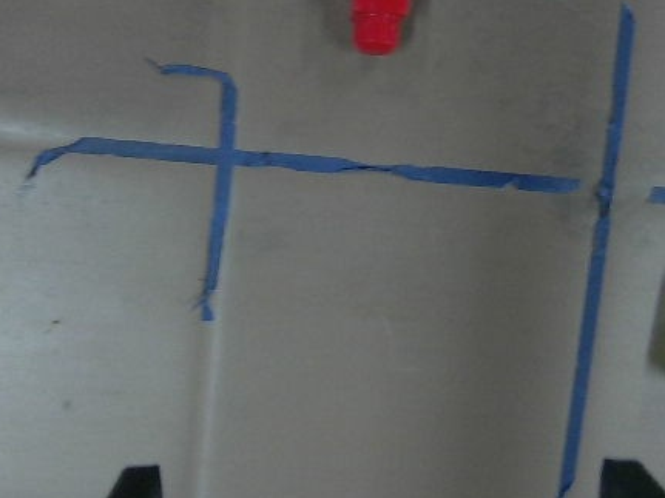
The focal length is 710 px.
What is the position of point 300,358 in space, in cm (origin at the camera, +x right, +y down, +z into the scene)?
(-2.0, 6.9, 45.2)

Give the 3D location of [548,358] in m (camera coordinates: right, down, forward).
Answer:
(0.138, 0.070, 0.459)

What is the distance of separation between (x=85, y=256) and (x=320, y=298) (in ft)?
0.48

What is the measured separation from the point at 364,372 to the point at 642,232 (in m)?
0.20

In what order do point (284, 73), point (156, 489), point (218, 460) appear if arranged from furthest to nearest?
1. point (218, 460)
2. point (284, 73)
3. point (156, 489)

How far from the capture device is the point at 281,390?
45.4 cm

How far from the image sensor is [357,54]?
427mm

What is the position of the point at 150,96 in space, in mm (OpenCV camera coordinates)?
(-109, -92, 424)

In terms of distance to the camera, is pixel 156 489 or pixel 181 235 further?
pixel 181 235

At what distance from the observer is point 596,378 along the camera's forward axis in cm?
46.2

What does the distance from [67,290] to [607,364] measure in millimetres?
343

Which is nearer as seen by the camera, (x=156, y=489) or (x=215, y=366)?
(x=156, y=489)

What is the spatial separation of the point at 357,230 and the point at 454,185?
0.07 meters

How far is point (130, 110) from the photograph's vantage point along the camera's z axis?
42.5 cm

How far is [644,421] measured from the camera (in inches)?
18.43

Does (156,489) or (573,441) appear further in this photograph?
(573,441)

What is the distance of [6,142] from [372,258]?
0.23 meters

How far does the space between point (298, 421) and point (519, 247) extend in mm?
177

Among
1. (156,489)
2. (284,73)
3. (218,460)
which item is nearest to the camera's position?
(156,489)

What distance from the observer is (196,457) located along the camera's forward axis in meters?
0.46

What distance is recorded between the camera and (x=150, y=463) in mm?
457

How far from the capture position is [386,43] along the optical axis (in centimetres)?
40.2

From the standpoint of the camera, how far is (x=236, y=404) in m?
0.45
